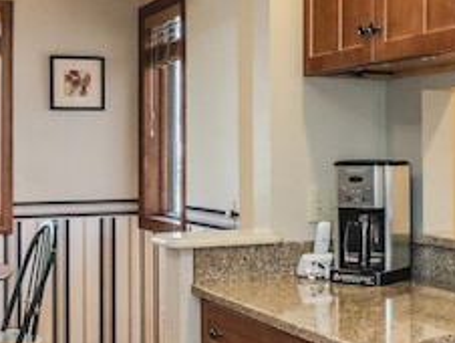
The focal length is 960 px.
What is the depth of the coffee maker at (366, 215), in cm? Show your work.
Opposite edges: (374, 159), (371, 285)
Real size: about 38.9 cm
Size in pixels = sqrt((374 - 371)^2 + (285 - 159)^2) = 126 px
Depth = focal length * real size / size in pixels = 960 * 38.9 / 126 = 296.4 cm
